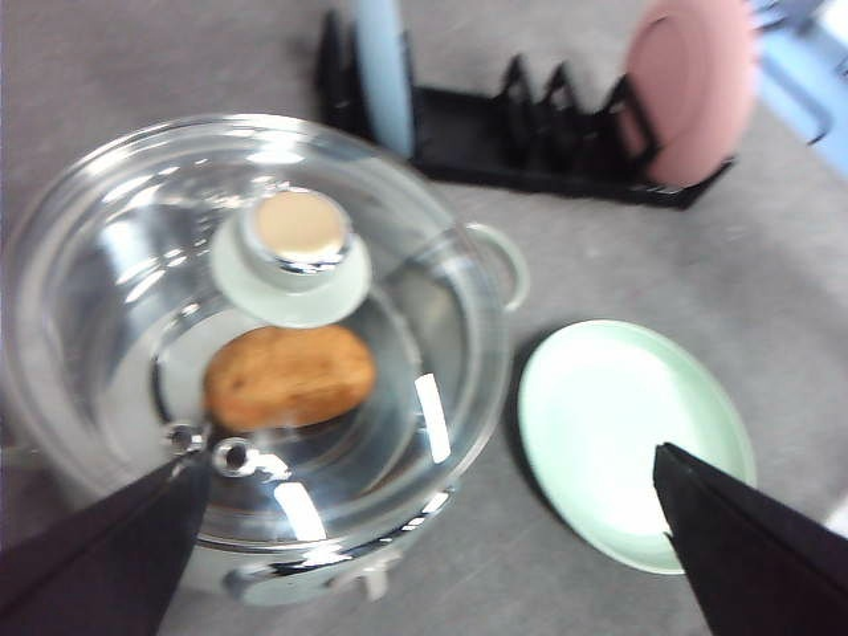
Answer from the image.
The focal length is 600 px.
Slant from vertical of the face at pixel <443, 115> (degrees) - 89°
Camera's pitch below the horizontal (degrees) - 55°
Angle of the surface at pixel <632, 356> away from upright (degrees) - 56°
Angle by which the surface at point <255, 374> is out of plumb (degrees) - 70°
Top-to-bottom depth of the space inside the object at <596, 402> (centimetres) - 2.3 cm
